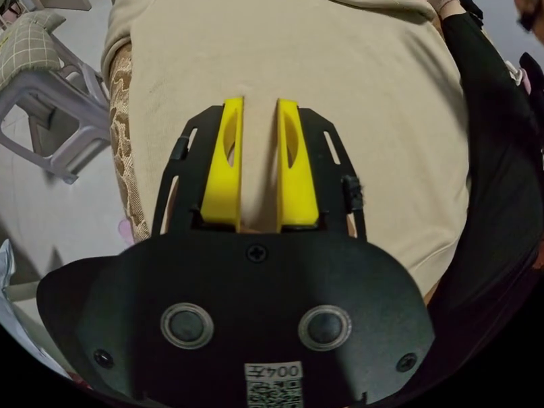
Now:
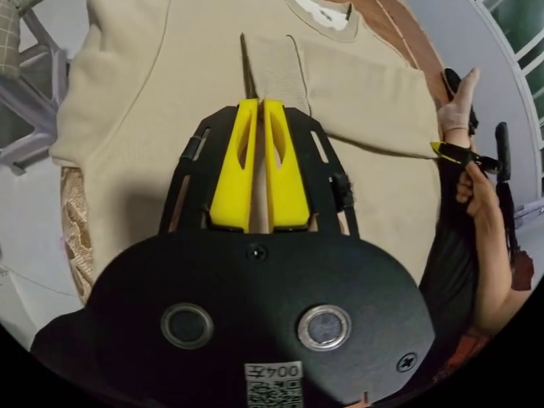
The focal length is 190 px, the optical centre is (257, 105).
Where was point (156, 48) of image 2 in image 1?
out of view
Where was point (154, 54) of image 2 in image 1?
out of view
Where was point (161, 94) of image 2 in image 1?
out of view
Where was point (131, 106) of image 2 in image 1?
[156, 0]
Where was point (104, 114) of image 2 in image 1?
[140, 9]
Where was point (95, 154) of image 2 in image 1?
[137, 21]
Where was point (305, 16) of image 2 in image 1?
out of view
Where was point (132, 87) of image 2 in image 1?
out of view
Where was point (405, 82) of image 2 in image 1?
out of view
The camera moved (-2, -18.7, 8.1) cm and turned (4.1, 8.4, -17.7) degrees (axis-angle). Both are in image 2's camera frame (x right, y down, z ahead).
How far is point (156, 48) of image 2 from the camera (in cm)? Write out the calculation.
Same point in image 1: out of view, so can't triangulate
Depth ≈ 18.2 cm
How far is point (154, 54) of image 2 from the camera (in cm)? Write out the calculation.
Same point in image 1: out of view, so can't triangulate
Depth ≈ 17.9 cm
